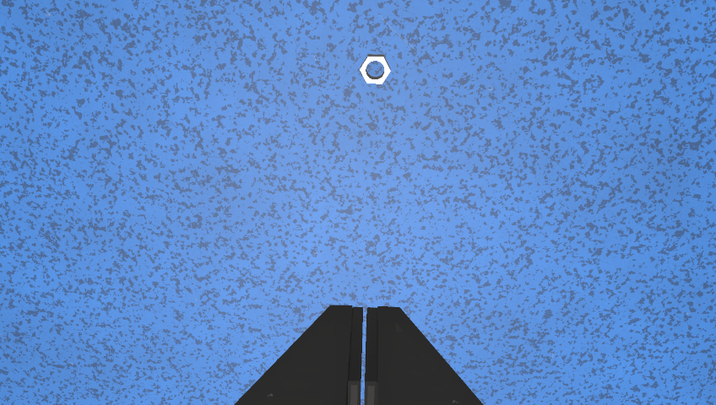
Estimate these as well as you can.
The camera sees the nut at x=370, y=78 at a depth of 207 millimetres.
Point x=512, y=64 sits 207 millimetres from the camera.
Comparing how far point x=225, y=376 and point x=554, y=217 are from the camera, the farther is point x=225, y=376.
Between point x=260, y=238 and point x=554, y=217, the distance is 122 millimetres.
In camera coordinates, point x=267, y=59 has a depth of 211 millimetres.
From the lens, point x=10, y=140 is about 229 millimetres away.
In this image, the depth of point x=355, y=231 is roughly 239 millimetres.
A string stretched from the nut at x=370, y=78 to point x=10, y=140 would measure 147 millimetres.
